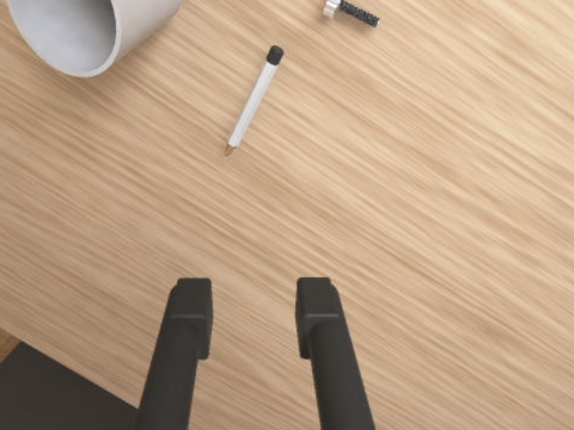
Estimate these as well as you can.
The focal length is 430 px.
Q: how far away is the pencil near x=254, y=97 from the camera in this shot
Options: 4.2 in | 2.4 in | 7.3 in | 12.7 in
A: 12.7 in
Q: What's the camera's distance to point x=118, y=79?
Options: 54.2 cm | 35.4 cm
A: 35.4 cm
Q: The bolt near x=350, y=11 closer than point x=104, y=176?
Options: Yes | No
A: Yes
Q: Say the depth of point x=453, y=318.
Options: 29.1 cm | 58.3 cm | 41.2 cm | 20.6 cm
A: 41.2 cm
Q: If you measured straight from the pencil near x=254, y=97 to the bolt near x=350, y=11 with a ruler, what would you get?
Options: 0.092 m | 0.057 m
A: 0.092 m
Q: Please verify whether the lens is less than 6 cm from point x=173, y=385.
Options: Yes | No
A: No
